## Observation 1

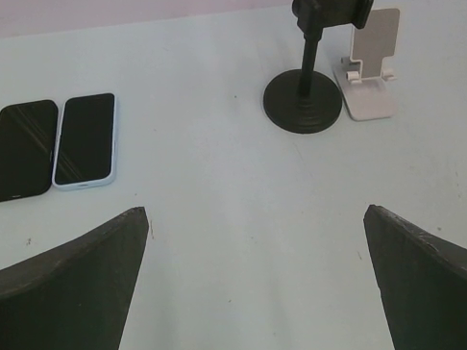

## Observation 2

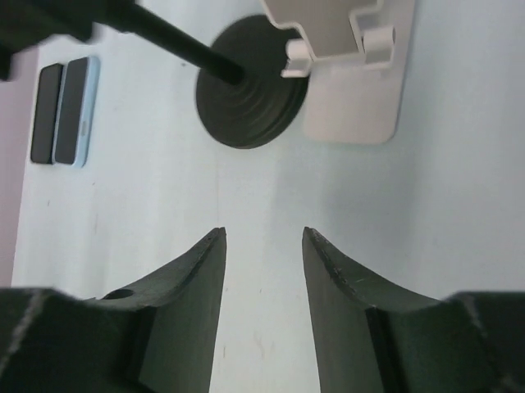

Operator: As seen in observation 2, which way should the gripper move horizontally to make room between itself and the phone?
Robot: Right
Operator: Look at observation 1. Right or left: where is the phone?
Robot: Left
